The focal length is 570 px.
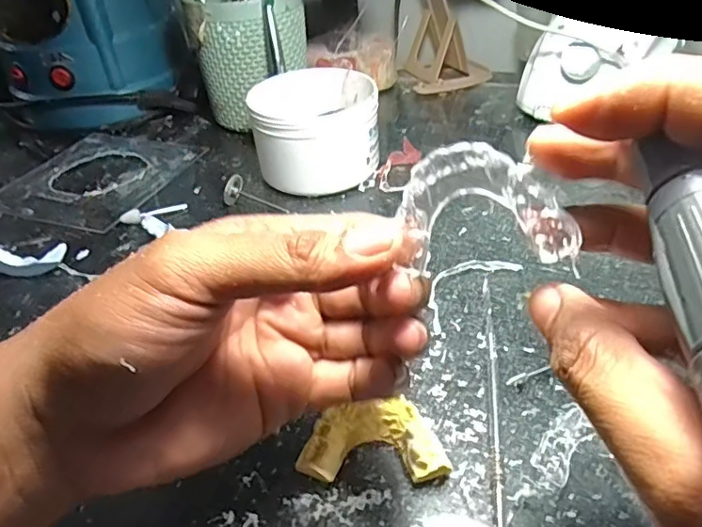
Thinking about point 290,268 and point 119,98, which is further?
point 119,98

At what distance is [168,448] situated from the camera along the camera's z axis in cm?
18.7

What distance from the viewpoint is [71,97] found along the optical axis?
1.657ft

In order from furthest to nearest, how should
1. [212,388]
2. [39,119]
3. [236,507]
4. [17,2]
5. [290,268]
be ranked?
[39,119], [17,2], [236,507], [212,388], [290,268]

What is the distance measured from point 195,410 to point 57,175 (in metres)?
0.350

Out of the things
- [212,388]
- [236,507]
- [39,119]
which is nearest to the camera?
[212,388]

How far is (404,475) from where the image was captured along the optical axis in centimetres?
23.4

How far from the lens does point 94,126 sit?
520mm

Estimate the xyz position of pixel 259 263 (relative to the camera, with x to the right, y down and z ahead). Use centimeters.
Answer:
(-2.7, 0.0, 16.7)

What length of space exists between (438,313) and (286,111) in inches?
7.60

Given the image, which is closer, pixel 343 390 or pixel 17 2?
pixel 343 390

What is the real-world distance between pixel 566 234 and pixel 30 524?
0.620ft

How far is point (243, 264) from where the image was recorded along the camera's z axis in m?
0.167

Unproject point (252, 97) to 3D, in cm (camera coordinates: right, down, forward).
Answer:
(-7.0, -11.8, 40.5)

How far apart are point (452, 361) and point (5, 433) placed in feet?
0.614

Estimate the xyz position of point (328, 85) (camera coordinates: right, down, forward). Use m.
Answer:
(-0.016, -0.132, 0.424)

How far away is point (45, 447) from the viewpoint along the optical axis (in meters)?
0.173

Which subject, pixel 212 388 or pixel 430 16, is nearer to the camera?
pixel 212 388

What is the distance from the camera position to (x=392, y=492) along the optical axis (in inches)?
8.97

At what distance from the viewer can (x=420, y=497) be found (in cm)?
22.6

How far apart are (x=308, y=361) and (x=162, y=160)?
31.3cm

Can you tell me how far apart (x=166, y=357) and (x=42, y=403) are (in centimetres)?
3.9

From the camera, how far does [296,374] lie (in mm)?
208
